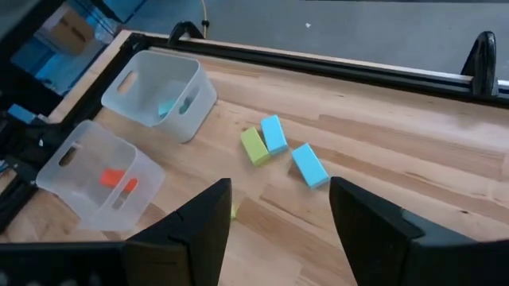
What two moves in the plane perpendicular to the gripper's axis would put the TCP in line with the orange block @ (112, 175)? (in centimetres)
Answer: left 27.2cm, down 15.7cm
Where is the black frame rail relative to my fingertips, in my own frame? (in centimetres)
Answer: right 25.9cm, up 0.9cm, forward 23.0cm
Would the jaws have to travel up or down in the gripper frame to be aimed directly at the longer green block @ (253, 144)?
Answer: down
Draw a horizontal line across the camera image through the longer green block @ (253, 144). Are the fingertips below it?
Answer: yes
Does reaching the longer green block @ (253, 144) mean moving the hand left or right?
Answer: left
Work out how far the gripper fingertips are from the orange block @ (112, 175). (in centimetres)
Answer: 44.0cm
